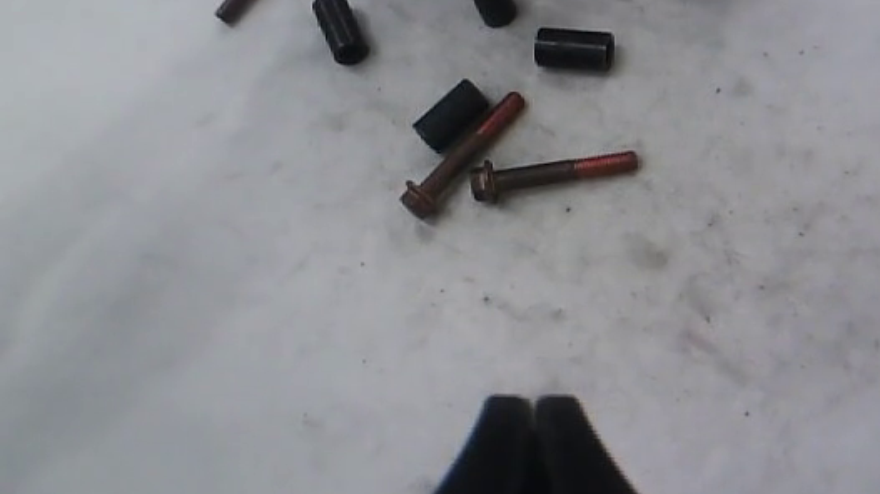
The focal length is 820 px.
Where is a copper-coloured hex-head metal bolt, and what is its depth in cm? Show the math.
Location: (421, 199)
Edges: (410, 211), (511, 91)
Size in the image = sqrt((511 - 410)^2 + (211 - 91)^2) = 157 px
Real size ≈ 7.3 cm
Distance = focal length * real size / size in the image = 820 * 7.3 / 157 = 38.1 cm
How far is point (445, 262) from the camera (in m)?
0.37
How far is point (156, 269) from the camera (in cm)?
39.8
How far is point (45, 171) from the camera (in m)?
0.43
